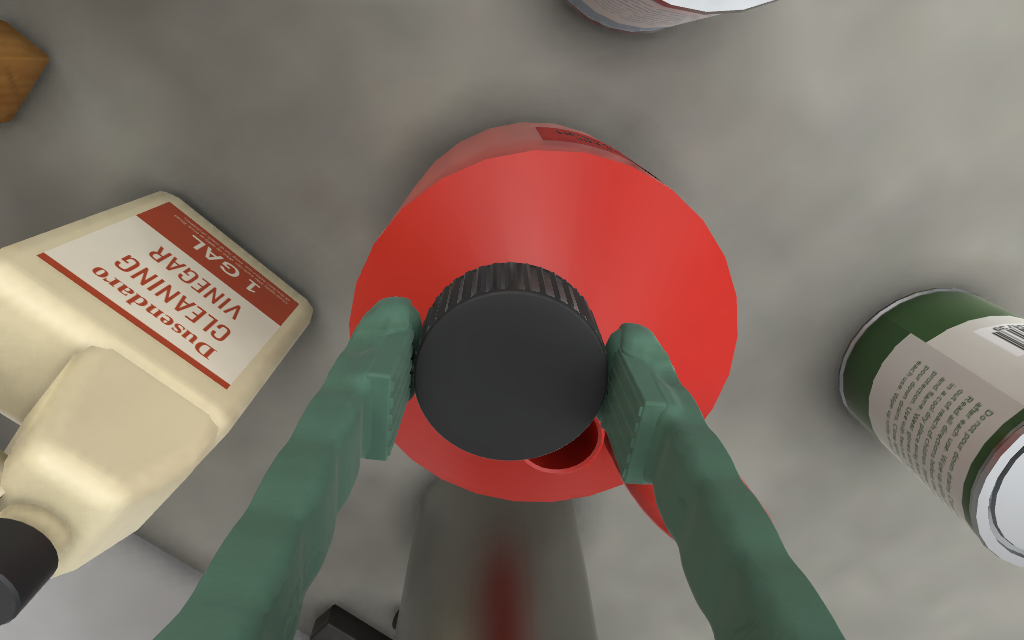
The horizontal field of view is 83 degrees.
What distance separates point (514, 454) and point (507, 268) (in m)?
0.056

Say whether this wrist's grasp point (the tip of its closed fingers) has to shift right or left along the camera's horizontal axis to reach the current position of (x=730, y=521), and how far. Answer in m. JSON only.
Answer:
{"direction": "right", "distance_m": 0.041}

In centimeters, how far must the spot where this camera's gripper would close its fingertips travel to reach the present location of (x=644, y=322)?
15.4

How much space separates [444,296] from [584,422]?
56 millimetres

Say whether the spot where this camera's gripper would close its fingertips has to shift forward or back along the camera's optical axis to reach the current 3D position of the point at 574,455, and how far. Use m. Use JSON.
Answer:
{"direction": "forward", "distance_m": 0.112}

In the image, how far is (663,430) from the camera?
5.51 inches

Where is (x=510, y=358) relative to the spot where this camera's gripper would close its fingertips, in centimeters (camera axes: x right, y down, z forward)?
(0.0, -0.2, -1.5)

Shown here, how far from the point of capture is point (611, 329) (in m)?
0.303

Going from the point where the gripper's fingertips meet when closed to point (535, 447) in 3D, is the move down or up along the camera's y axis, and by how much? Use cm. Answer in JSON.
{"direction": "down", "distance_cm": 2.6}

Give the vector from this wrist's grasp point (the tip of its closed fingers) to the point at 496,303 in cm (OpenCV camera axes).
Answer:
(-0.4, -1.7, -2.1)

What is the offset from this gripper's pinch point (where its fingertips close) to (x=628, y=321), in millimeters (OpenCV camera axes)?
(63, -12, 131)

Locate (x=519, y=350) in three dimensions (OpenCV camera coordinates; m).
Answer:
(0.002, 0.008, 0.161)

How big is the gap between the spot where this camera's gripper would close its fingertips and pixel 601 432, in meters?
0.112

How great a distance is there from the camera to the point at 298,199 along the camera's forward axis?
1.687ft

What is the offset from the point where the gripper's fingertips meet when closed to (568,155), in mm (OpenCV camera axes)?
(31, -101, 134)

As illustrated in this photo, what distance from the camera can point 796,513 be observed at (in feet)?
2.199

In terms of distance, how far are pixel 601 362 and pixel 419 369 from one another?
0.168 ft

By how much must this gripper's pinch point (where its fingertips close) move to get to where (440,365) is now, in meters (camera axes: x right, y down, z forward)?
(-0.020, 0.000, -0.014)

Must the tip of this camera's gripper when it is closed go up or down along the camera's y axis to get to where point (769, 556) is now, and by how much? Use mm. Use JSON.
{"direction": "down", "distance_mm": 28}

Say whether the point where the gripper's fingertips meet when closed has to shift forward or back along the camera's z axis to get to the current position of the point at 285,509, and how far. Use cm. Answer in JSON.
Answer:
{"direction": "back", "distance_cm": 8.0}
